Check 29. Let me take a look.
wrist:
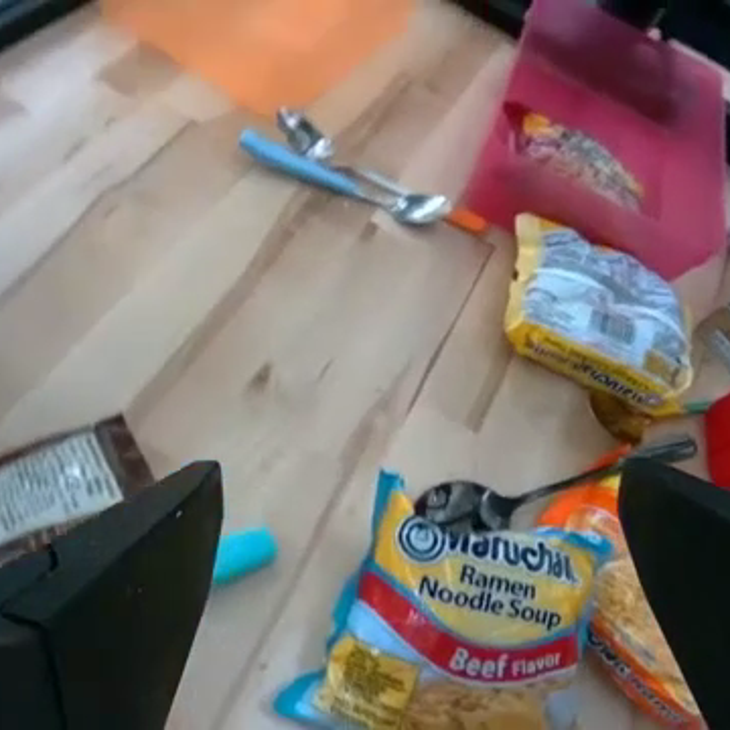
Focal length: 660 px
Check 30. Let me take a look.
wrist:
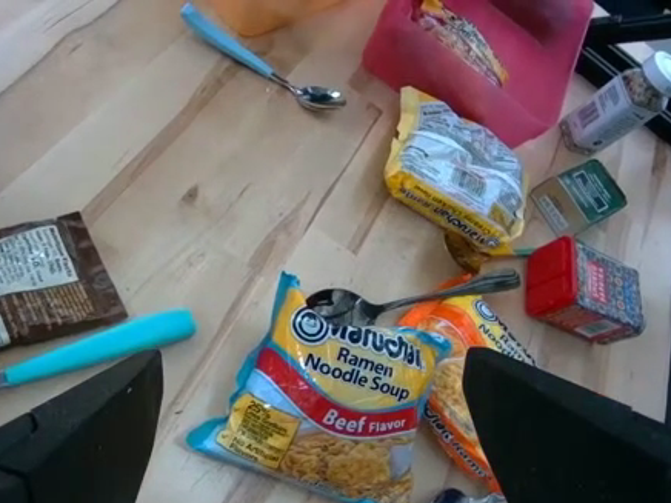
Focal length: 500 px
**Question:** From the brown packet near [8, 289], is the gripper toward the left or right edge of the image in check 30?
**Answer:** right

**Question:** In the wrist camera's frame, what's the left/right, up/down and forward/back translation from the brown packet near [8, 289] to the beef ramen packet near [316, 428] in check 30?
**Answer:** right by 173 millimeters, then down by 78 millimeters, then forward by 1 millimeter

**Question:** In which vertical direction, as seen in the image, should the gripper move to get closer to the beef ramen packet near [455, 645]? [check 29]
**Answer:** down

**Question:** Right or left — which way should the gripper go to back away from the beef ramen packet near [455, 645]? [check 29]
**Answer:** left

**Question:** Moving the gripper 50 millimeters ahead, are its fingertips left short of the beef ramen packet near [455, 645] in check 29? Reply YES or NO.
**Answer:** YES

